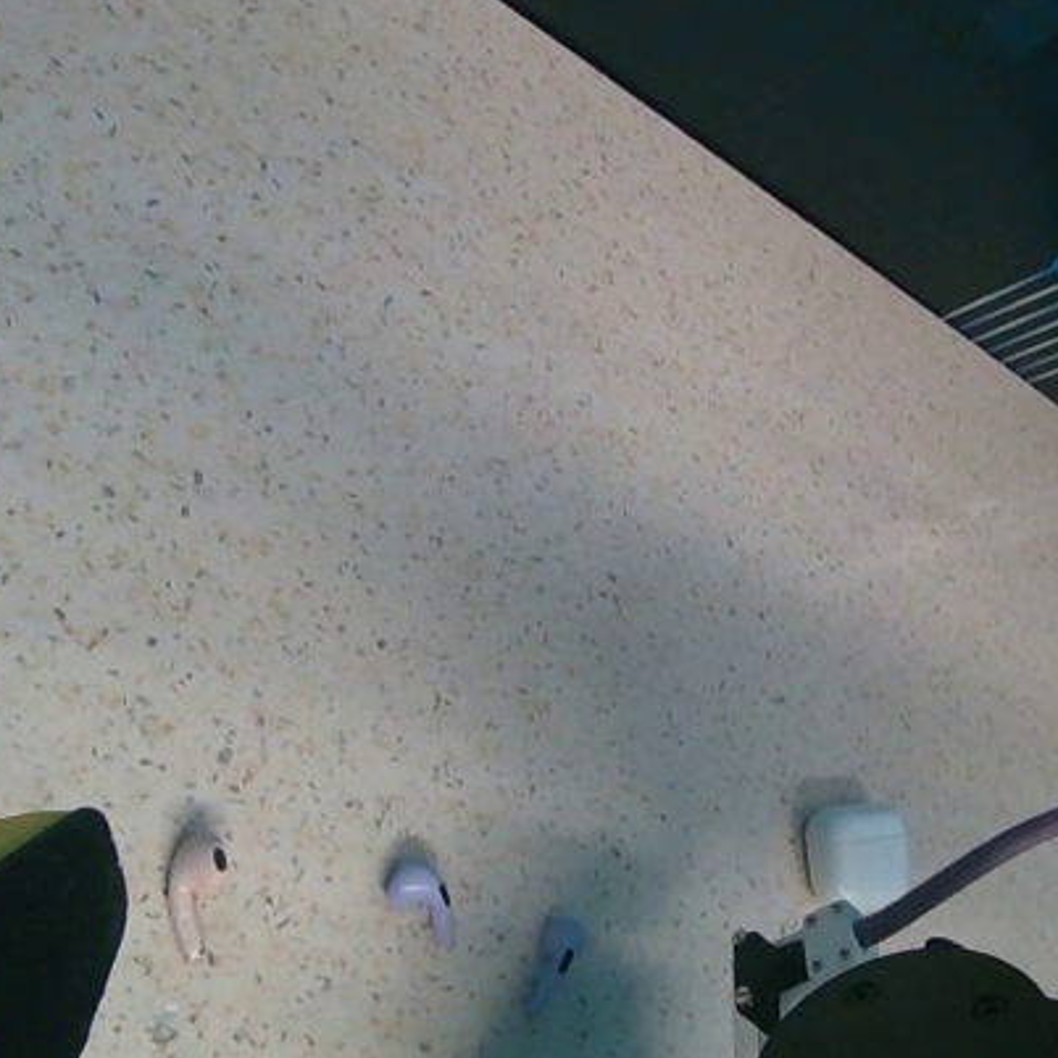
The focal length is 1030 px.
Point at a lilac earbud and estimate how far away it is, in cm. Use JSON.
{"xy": [417, 888], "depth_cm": 31.5}
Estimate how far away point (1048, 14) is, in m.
0.461
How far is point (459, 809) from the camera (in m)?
0.343
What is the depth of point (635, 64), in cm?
50.3
